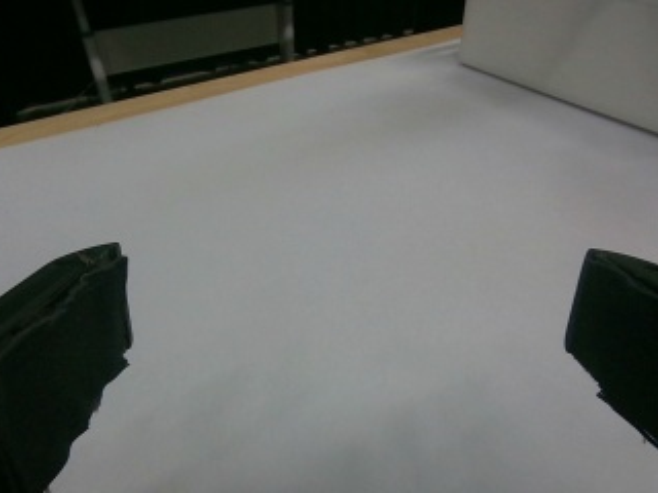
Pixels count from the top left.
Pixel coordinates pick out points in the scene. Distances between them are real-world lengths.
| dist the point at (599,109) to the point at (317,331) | 13.5 in. |
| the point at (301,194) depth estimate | 11.8 in. |
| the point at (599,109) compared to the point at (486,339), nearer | The point at (486,339). |
